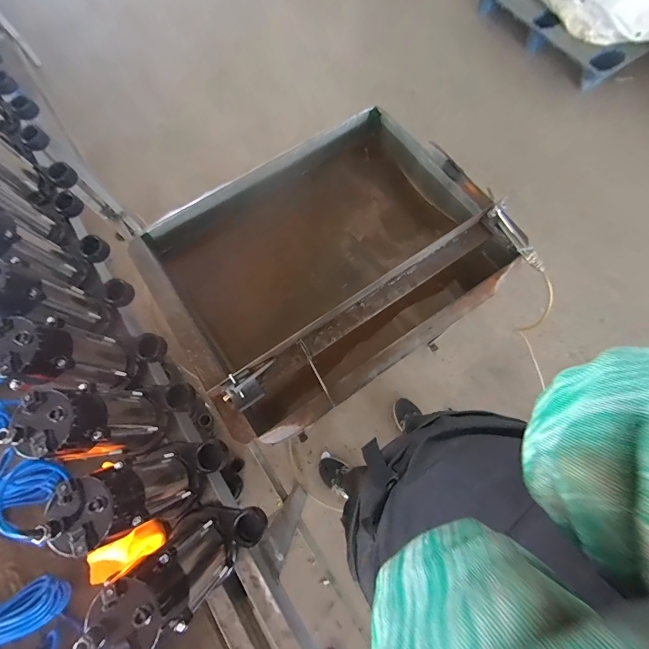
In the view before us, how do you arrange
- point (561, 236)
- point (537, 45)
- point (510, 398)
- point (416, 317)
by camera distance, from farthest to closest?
point (537, 45)
point (561, 236)
point (510, 398)
point (416, 317)

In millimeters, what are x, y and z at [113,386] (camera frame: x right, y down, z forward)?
(-387, 114, 612)

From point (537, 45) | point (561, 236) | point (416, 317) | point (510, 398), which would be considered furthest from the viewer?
point (537, 45)

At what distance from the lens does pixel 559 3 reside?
5.767ft

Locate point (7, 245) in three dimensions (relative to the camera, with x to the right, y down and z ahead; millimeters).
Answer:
(-528, -132, 558)

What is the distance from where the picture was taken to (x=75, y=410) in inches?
17.24

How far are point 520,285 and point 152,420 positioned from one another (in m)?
1.437

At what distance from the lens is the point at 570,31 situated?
1.766 m

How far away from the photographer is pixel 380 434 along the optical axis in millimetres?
1361

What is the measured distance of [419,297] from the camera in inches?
35.90

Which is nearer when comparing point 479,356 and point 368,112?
point 368,112

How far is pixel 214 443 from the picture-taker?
0.593 m

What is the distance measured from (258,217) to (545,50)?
80.87 inches

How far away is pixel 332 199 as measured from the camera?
3.090ft

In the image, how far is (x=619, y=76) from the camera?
180.6 centimetres

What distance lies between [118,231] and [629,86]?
272.8 centimetres

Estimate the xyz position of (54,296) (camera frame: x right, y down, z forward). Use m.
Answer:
(-0.486, -0.051, 0.603)

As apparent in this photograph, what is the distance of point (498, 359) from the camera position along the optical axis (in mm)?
1350

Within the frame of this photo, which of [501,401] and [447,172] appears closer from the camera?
[447,172]

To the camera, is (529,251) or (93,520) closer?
(93,520)

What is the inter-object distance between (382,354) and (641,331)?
1390 mm

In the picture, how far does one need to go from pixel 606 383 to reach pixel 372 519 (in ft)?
1.221

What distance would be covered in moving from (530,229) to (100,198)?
6.604 ft
